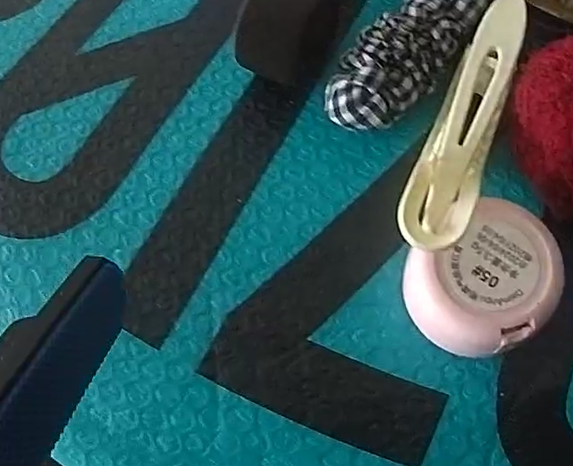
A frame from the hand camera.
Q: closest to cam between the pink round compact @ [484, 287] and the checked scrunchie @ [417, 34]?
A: the pink round compact
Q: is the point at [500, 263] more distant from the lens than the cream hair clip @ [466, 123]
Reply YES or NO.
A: NO
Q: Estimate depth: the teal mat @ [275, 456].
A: 18 centimetres
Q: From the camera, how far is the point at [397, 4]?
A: 26 centimetres
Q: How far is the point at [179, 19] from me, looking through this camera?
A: 26 centimetres
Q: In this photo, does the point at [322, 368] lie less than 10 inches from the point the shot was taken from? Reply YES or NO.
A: YES
